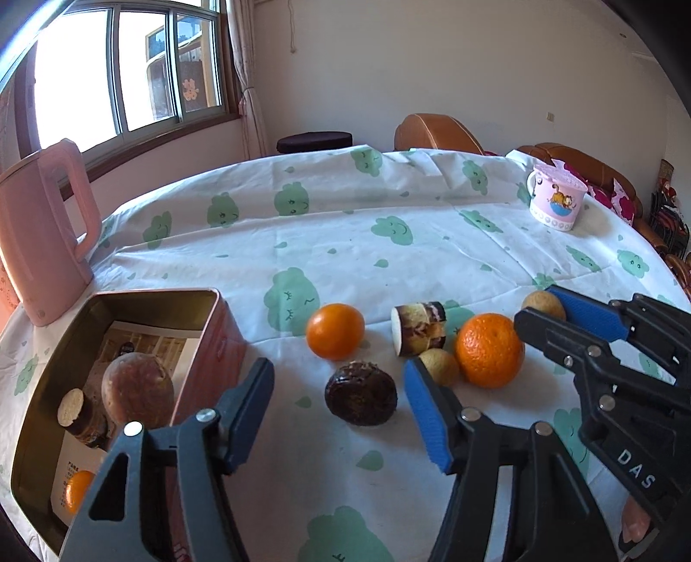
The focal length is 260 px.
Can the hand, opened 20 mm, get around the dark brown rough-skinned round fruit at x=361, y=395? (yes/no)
No
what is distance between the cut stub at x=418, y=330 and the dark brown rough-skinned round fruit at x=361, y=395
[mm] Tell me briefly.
About 52 mm, straight-line.
